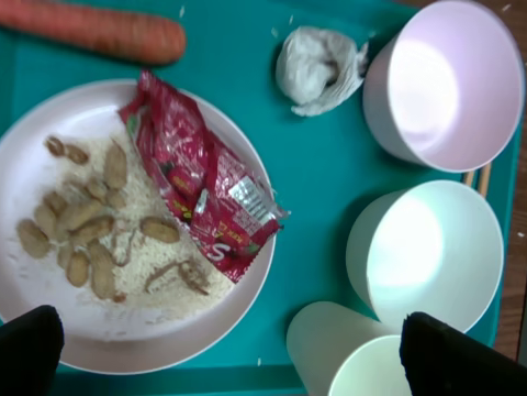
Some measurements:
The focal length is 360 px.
Please tell me the depth of the plate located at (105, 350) as seen from the camera.
Options: 15.0 inches | 9.2 inches
9.2 inches

What advance is still needed to bring the fingertips level with the orange carrot?
Options: 6.3 inches | 1.4 inches | 3.8 inches | 2.3 inches
6.3 inches

What is the Euclidean distance from the gripper fingertips to the white bowl located at (445, 77)?
Options: 25.1 inches | 53.2 inches | 11.8 inches
11.8 inches

in gripper frame, up/down to the plate?
Options: down: 4.8 inches | up: 4.8 inches
down: 4.8 inches

Distance and direction, both horizontal and vertical, from the gripper's aim to the orange carrot?
Options: left: 2.3 inches / down: 2.6 inches | right: 2.3 inches / down: 2.6 inches | right: 2.3 inches / up: 2.6 inches | left: 2.3 inches / up: 2.6 inches
left: 2.3 inches / up: 2.6 inches

is the plate left of the jaws
Options: Yes | No
Yes

